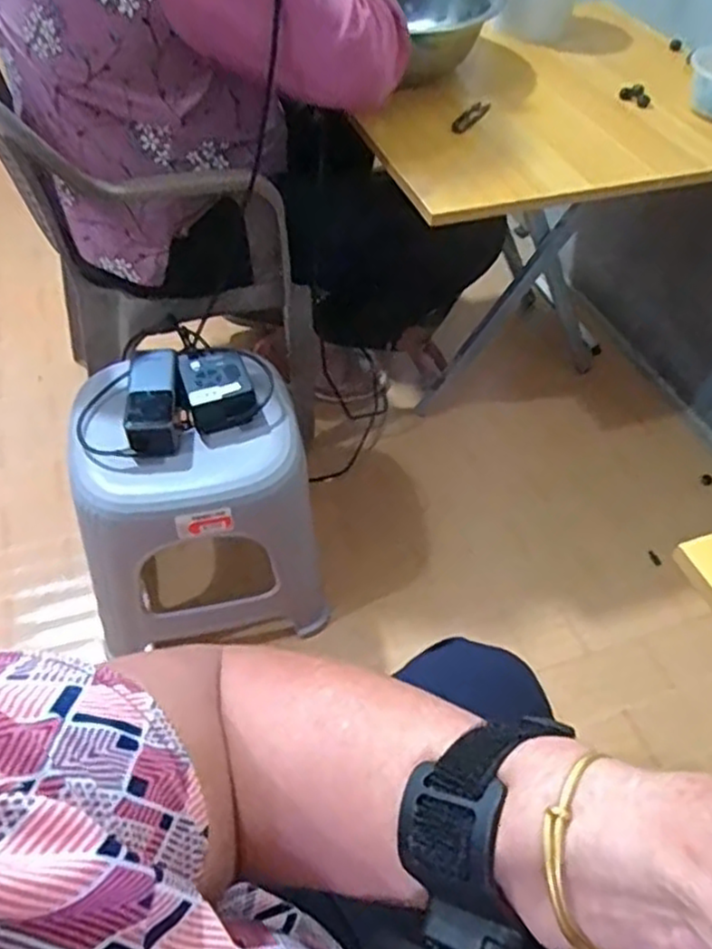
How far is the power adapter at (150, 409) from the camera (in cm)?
80.8
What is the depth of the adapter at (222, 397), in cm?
83.5
